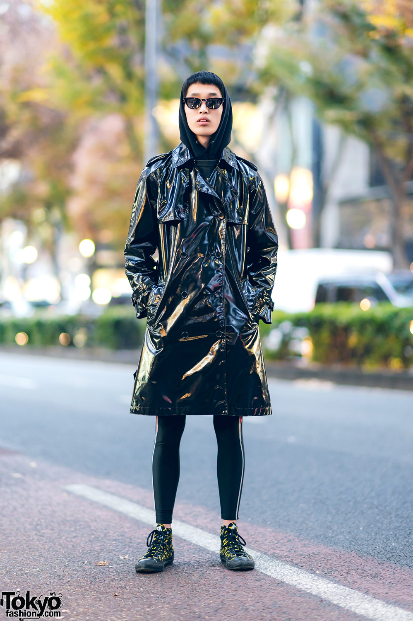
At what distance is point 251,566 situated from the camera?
3.47 m

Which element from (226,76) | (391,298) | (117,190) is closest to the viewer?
(391,298)

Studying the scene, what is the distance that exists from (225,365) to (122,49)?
727 inches

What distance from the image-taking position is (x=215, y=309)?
3.35 meters

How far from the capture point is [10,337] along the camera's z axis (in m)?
26.0

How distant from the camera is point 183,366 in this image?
133 inches

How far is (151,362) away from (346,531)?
1.55 meters

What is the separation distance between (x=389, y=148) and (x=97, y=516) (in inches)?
663

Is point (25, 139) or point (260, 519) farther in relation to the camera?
point (25, 139)

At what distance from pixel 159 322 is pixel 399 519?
6.33 feet

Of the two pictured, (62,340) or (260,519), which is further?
(62,340)

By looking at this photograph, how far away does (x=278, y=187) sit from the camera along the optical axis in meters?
31.3

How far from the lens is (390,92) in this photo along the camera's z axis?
54.0 ft

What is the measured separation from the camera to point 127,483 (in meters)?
5.44

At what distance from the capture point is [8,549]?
3.85 meters

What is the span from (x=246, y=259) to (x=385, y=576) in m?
1.47

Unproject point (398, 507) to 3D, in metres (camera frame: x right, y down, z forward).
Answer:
(1.10, 1.13, 4.68)

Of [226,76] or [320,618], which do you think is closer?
[320,618]

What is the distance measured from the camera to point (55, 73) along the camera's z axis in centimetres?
2150

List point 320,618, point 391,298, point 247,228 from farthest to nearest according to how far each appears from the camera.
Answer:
point 391,298 > point 247,228 > point 320,618

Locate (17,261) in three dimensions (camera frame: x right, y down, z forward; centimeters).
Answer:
(-1130, -290, 4847)

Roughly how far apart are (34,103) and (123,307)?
35.9ft

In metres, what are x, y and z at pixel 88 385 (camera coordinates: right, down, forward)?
(-1.92, 1.22, 13.21)
